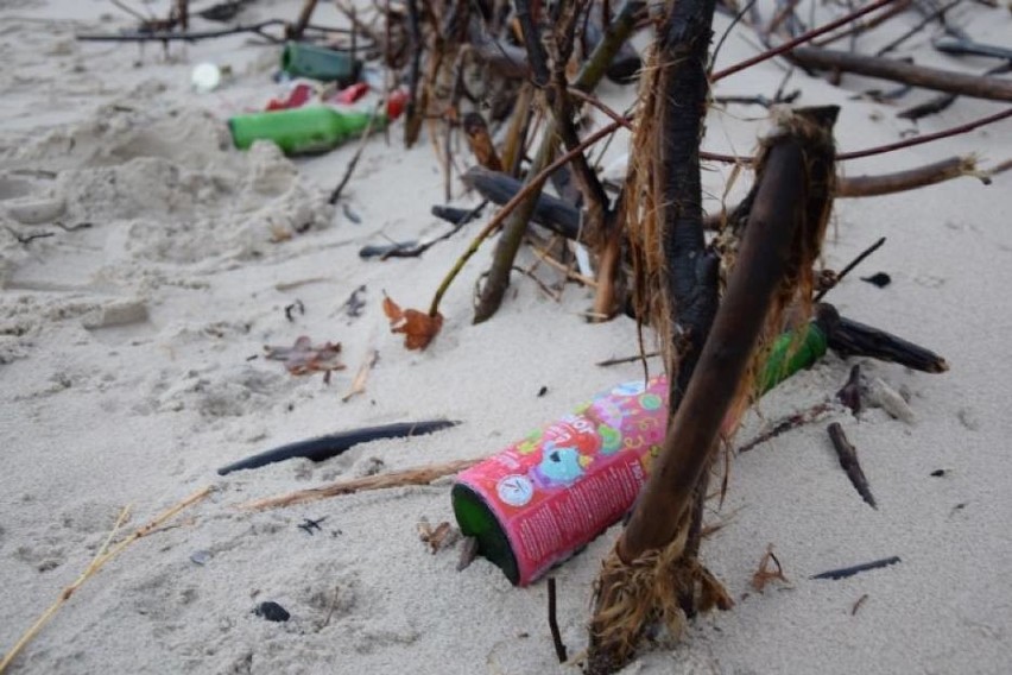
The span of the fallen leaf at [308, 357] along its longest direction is 0.09 meters.
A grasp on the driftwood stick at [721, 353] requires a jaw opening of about 0.03 meters.
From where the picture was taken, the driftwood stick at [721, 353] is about 0.89 meters away.
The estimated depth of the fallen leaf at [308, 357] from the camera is 1.46 meters.
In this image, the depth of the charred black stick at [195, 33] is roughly 2.44 meters.
